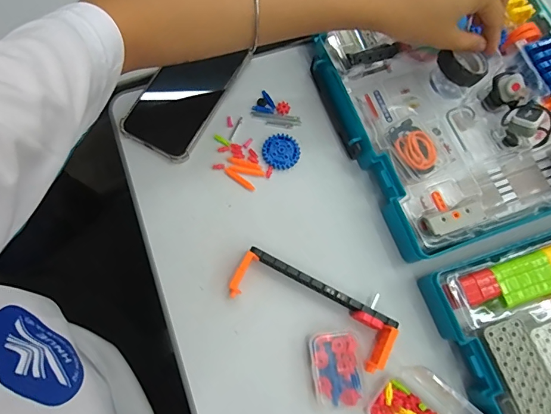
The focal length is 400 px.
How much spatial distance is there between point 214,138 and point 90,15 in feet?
0.577

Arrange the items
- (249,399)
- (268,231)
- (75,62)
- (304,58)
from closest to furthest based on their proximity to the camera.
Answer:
(75,62)
(249,399)
(268,231)
(304,58)

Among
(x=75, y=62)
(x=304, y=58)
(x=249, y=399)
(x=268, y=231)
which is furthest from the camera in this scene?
(x=304, y=58)

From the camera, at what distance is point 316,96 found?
456 millimetres

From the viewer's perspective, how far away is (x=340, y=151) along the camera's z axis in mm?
437

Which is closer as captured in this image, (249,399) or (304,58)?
(249,399)

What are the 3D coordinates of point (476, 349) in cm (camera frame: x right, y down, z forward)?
(17.1, 12.2, 35.7)

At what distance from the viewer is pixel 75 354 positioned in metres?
0.258

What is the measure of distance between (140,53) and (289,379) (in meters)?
0.311

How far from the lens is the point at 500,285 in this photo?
1.224ft

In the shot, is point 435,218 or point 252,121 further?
point 252,121

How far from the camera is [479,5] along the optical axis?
36.6 cm

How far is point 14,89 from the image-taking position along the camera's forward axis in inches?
8.82

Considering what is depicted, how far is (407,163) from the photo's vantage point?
0.405m

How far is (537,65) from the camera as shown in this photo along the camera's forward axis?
0.447m

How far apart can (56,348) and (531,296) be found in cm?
38.7

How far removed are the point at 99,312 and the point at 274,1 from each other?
1.431ft

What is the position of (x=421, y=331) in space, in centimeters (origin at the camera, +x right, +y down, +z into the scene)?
(13.6, 11.7, 38.8)

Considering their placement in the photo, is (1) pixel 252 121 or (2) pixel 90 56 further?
(1) pixel 252 121

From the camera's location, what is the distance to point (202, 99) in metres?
0.429

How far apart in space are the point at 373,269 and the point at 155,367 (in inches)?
12.66

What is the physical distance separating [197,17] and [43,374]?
275mm

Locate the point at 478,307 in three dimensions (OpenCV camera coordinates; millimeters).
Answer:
(178, 89, 368)
